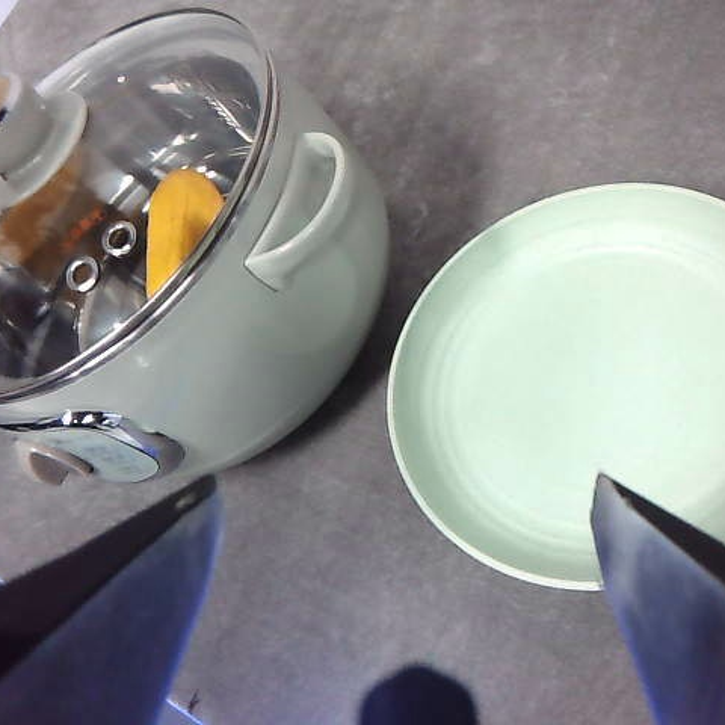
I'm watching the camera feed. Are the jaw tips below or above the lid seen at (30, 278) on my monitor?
The jaw tips appear below the lid seen at (30, 278) in the image.

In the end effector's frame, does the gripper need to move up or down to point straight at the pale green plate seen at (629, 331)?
You'd move down.

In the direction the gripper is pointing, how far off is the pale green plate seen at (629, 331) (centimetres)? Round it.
20 centimetres.

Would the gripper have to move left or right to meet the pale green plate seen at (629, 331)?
Right, judging by the image.

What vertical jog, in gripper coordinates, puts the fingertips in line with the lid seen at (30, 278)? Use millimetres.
The gripper should go 27 millimetres down.

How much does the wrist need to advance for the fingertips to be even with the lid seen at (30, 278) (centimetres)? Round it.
About 27 centimetres along the axis.

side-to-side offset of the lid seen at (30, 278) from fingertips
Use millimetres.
Estimate: 218 millimetres to the left.

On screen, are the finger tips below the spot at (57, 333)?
Yes.

